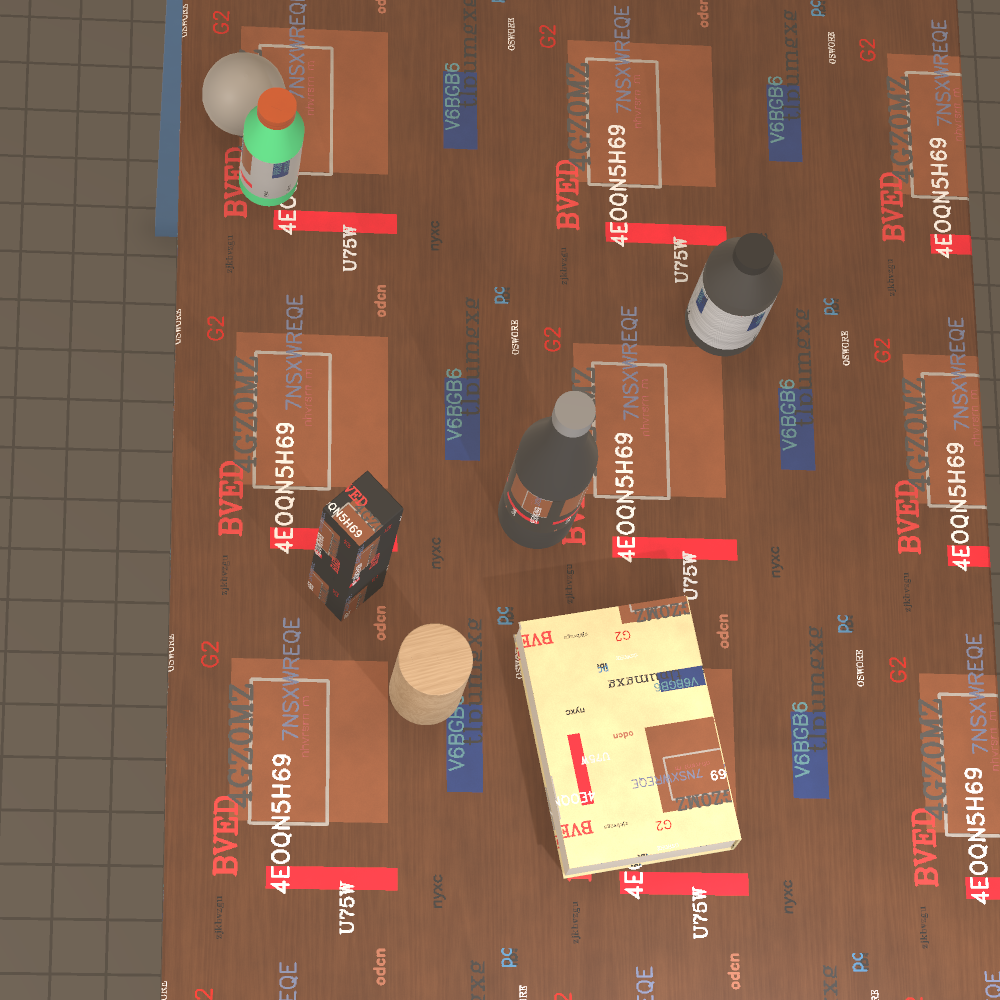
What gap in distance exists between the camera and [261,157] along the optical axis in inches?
106.93

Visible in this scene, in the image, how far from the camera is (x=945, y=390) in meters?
2.81

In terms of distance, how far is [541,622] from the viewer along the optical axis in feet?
8.78

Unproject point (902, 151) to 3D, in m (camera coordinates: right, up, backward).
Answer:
(0.332, 0.288, -2.880)

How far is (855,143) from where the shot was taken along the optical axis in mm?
2878

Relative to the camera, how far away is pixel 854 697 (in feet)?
8.93

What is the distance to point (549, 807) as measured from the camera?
8.737 feet

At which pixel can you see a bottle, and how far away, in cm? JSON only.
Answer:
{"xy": [734, 295], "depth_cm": 270.1}

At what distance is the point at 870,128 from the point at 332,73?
1.465 feet

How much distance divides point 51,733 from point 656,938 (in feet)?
3.17

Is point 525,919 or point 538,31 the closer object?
point 525,919

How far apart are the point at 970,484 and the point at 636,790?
38.9cm

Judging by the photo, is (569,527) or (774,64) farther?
(774,64)

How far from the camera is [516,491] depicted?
104.25 inches

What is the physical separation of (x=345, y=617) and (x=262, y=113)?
392 mm

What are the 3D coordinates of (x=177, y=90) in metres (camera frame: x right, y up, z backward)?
(-0.303, 0.385, -3.281)

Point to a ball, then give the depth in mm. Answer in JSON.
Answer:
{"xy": [237, 88], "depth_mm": 2759}

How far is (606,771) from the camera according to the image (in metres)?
2.64
